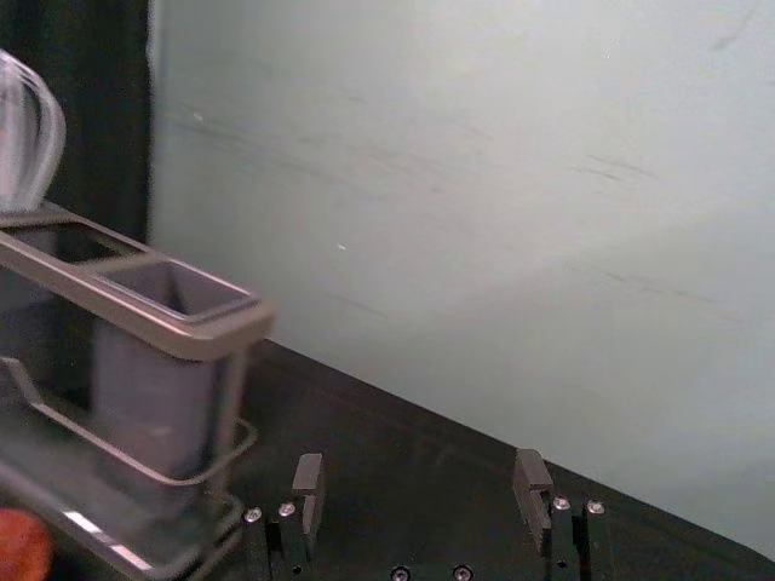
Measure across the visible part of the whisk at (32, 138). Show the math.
True size ≈ 7.6 cm
Endpoints: (32, 70), (32, 210)
Apparent size = 210 - 70 = 140 px
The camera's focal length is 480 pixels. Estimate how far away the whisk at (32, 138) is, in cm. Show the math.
Distance from the camera = focal length · true size / apparent size = 480 · 7.6 / 140 = 26.1 cm
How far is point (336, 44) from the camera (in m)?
0.735
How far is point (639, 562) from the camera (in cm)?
36.7
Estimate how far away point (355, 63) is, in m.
0.732
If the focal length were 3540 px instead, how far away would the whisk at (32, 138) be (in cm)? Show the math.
Distance from the camera = focal length · true size / apparent size = 3540 · 7.6 / 140 = 192.2 cm
